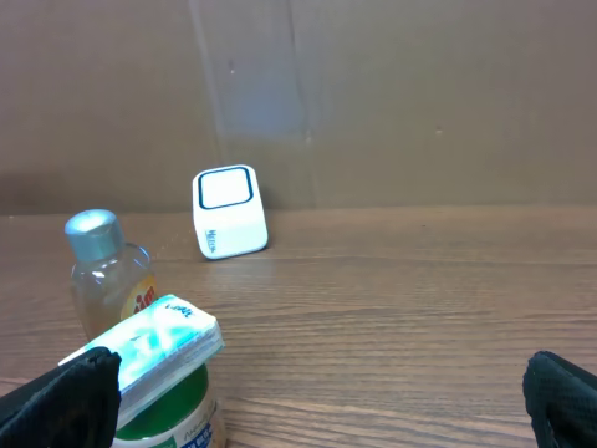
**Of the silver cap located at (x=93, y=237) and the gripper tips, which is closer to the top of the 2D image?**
the silver cap located at (x=93, y=237)

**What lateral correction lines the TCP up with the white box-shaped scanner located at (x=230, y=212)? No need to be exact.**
13 centimetres to the left

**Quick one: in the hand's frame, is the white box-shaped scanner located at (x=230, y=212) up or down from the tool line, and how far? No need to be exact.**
13 centimetres down

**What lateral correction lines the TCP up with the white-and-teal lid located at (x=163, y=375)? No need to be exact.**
9 centimetres to the left

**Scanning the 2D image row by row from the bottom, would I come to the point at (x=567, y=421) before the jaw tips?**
yep

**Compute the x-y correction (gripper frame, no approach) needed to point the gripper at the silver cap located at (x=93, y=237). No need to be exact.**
15 centimetres to the left, 4 centimetres down

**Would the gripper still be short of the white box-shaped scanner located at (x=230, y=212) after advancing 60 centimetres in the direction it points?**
nope

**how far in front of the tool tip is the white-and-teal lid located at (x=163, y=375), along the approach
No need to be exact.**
9 centimetres

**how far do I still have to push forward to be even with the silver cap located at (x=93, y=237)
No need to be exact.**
16 centimetres

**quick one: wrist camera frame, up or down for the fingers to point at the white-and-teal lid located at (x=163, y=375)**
down

